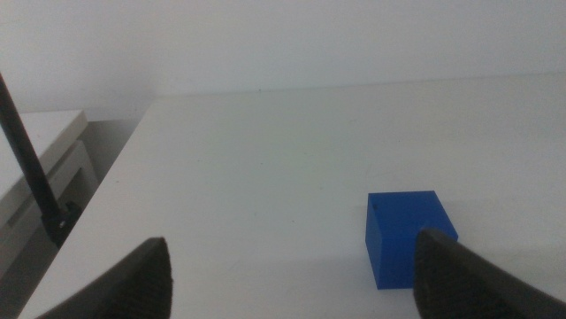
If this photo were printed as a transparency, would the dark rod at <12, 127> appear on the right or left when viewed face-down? Right
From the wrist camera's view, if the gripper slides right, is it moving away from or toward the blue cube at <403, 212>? Toward
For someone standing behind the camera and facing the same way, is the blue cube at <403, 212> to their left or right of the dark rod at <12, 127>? Right
